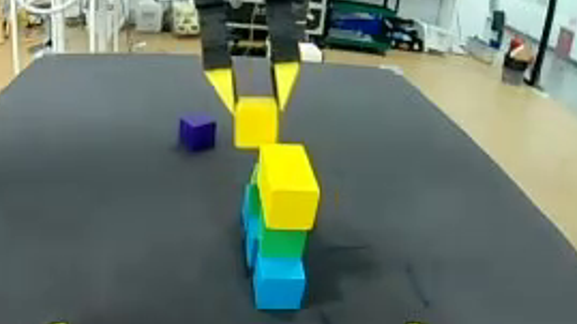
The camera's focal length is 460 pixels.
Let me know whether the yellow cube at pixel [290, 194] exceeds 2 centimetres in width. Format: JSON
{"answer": true}
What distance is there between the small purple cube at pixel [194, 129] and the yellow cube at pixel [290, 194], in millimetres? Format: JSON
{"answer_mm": 228}
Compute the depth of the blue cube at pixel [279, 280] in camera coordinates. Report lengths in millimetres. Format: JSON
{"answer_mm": 289}
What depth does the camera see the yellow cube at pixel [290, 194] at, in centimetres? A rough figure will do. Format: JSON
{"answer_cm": 27}
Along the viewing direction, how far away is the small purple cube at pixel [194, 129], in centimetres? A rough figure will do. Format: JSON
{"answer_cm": 48}
